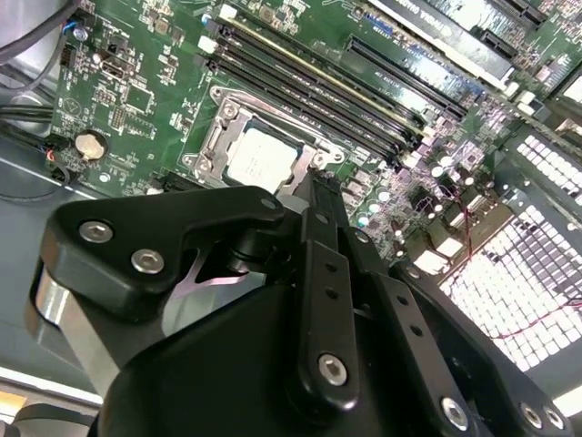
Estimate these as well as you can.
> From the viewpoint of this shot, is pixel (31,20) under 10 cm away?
No.
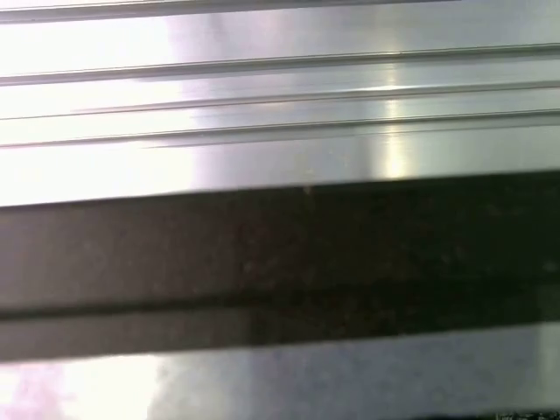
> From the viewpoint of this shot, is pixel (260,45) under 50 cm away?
Yes.
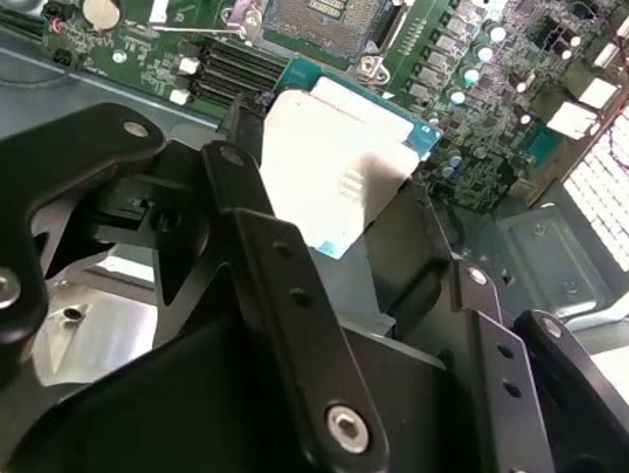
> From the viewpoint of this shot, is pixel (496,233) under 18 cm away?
No.
